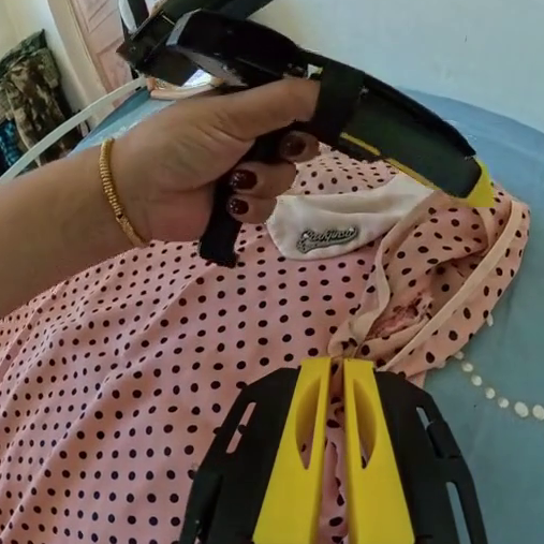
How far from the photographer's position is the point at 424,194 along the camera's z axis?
0.26 meters

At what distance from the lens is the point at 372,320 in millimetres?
172

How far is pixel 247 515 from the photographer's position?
2.08 inches

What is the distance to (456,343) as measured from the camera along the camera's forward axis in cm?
16.1

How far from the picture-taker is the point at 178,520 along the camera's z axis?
0.13 meters

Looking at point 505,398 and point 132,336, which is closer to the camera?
point 505,398

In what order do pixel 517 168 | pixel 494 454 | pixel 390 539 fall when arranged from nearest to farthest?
pixel 390 539 → pixel 494 454 → pixel 517 168

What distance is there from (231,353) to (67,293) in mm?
230

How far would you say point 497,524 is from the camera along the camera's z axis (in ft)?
0.29

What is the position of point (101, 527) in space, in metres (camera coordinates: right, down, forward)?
(-0.126, 0.152, 0.137)

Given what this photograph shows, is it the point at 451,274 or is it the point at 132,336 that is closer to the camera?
the point at 451,274

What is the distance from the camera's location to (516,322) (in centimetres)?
16.7

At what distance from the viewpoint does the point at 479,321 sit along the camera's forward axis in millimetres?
166

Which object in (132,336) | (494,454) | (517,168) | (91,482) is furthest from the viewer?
(517,168)

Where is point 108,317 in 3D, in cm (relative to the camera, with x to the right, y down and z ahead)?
(-14.7, 3.1, 25.5)

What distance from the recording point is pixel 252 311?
0.22 meters

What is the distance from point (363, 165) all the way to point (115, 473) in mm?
360

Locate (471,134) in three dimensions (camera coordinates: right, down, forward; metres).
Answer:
(0.254, -0.211, 0.351)

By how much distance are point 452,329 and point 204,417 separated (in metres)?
0.17

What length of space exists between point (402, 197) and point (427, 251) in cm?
8.2

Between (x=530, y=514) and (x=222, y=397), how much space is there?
0.20 metres

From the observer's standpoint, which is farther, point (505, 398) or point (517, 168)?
point (517, 168)

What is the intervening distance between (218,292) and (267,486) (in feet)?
0.61
